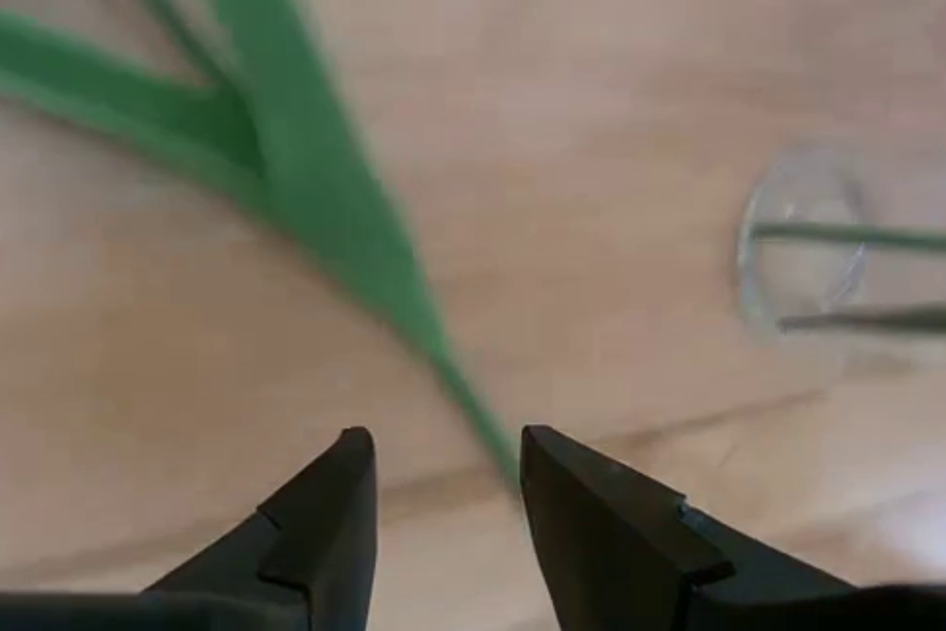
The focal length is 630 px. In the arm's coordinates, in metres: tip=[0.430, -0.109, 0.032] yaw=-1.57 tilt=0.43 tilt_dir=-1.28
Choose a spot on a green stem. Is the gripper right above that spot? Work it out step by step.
Green stem: at (421, 334)
Where the gripper would land: (362, 397)
Offset right in the picture: about 0.014 m
Offset up in the picture: about 0.014 m
Picture right, in the arm's axes = (cos(yaw), sin(yaw)) = (cos(-1.57), sin(-1.57)) = (0.001, -1.000)
Picture up, in the arm's axes = (-sin(yaw), cos(yaw)) = (1.000, 0.001)
Move = offset right * picture right + offset up * picture up = 0.014 * (0.001, -1.000) + 0.014 * (1.000, 0.001) = (0.014, -0.014) m
Goal = tip + move = (0.430, -0.109) + (0.014, -0.014) = (0.444, -0.123) m
Length of the move = sqrt(0.014^2 + (-0.014)^2) = 0.01980 m
Lined up (within 0.02 m)? 0.01980 < 0.02, so yes
